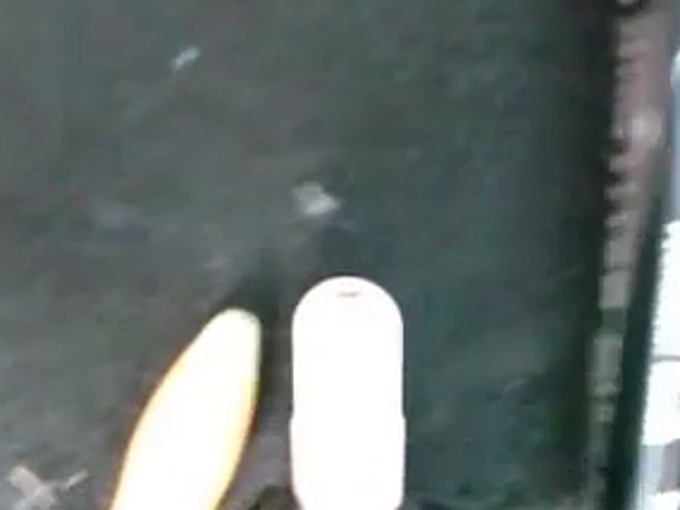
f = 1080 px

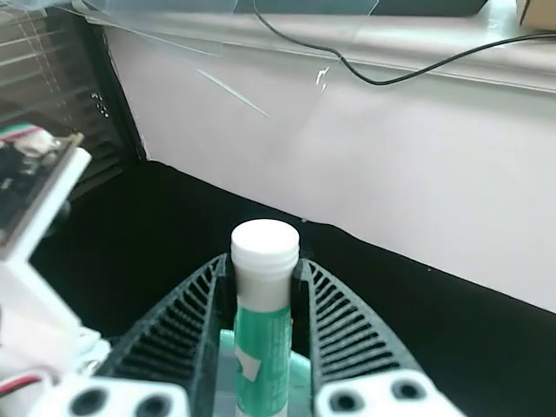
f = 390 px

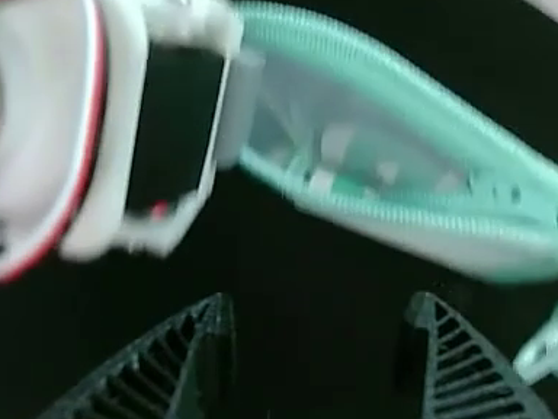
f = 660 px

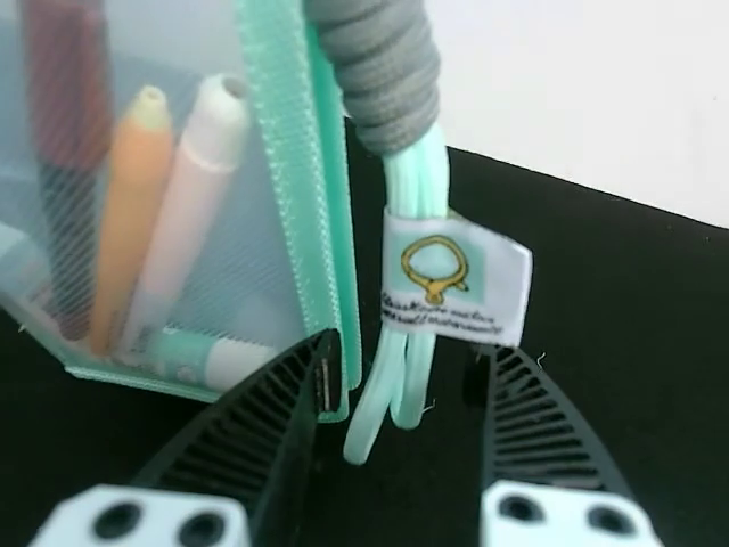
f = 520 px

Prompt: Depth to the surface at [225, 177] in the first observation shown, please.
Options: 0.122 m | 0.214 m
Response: 0.122 m

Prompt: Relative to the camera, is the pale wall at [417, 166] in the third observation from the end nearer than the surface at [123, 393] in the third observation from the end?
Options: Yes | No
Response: No

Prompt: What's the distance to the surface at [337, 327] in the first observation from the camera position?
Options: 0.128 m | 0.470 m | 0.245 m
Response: 0.128 m

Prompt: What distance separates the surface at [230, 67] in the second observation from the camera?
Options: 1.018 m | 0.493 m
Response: 0.493 m

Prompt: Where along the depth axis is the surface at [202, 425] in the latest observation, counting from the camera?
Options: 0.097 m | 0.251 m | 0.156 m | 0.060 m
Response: 0.097 m

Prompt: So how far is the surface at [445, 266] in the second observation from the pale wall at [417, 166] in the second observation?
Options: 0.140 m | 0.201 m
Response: 0.140 m

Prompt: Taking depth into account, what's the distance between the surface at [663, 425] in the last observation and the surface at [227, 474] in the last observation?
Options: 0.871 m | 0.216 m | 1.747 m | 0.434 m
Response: 0.216 m

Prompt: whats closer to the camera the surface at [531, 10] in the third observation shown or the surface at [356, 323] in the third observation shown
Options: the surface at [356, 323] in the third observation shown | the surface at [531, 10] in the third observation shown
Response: the surface at [356, 323] in the third observation shown

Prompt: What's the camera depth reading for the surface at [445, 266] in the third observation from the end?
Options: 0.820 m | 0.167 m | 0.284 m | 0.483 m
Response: 0.483 m

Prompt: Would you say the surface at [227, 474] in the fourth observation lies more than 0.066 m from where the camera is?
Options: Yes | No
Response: Yes

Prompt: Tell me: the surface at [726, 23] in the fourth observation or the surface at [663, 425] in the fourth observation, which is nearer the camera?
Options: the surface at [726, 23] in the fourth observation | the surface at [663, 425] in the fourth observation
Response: the surface at [663, 425] in the fourth observation

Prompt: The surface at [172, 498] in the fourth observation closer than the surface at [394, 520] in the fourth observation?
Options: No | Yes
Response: Yes

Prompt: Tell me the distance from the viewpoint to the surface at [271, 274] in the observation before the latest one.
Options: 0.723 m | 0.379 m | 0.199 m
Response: 0.379 m

